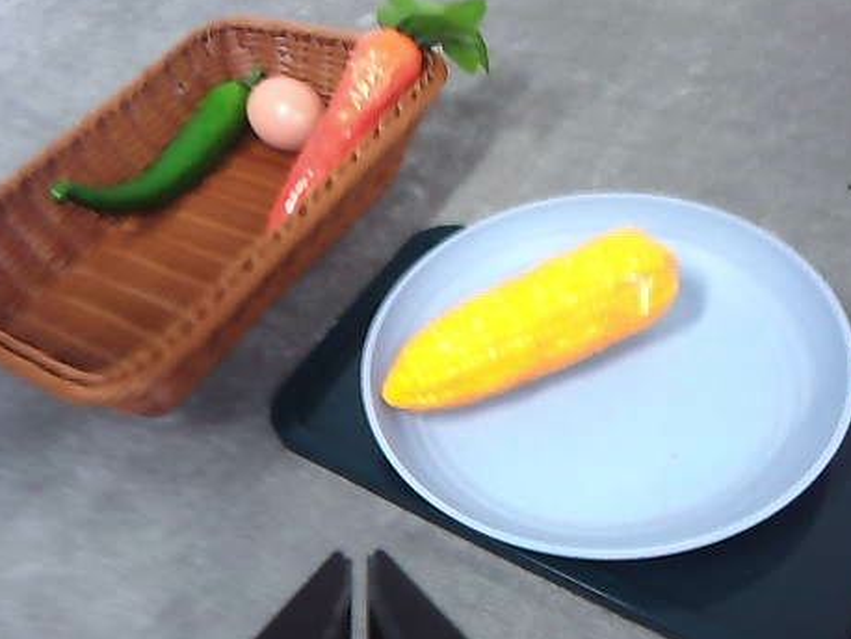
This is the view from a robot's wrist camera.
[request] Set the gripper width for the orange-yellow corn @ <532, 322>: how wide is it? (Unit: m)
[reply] 0.044
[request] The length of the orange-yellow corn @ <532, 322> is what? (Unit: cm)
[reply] 13.6
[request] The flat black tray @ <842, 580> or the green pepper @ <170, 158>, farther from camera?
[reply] green pepper
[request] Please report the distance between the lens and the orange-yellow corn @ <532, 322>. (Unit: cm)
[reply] 35.1
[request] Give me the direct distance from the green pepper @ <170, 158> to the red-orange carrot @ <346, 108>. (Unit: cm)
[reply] 12.5
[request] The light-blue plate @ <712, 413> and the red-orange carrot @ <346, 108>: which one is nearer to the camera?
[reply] light-blue plate
